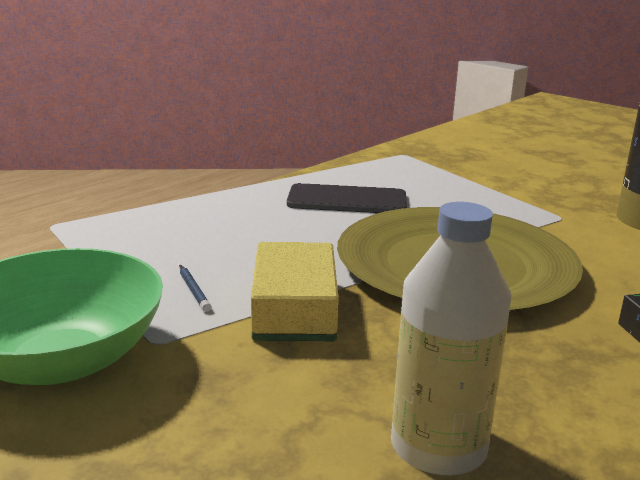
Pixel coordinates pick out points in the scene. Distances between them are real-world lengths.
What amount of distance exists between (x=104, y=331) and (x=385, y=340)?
228 mm

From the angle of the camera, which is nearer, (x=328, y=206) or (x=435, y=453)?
(x=435, y=453)

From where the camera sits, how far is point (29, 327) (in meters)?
0.589

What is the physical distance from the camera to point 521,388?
541 mm

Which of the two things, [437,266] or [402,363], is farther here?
[402,363]

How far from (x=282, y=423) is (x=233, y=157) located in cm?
307.5

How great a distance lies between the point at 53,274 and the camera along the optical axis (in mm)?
612

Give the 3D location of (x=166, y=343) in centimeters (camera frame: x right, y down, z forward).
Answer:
(-12.3, 8.3, 58.4)

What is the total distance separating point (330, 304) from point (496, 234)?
278 mm

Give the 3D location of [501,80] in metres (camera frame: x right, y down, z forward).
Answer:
(0.821, -0.721, 3.298)

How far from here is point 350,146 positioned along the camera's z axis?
3536 mm

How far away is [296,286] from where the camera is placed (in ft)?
1.933

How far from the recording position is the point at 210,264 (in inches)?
28.12

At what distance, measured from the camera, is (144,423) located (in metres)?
0.493

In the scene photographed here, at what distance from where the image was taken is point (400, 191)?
0.893 meters

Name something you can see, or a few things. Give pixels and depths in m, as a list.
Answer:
- bowl (72, 312): 0.606 m
- pen (195, 289): 0.650 m

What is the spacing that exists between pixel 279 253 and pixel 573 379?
0.263 m
